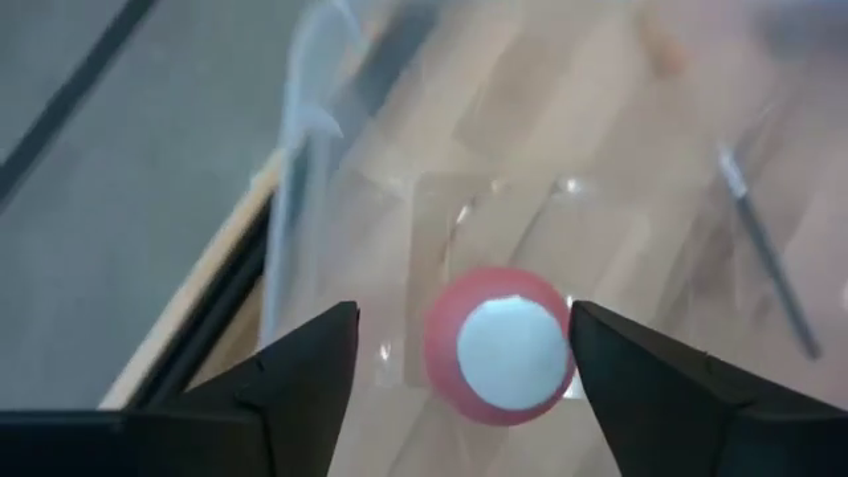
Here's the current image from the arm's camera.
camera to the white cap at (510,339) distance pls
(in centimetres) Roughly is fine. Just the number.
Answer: 11
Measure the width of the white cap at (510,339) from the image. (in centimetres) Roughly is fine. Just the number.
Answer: 3
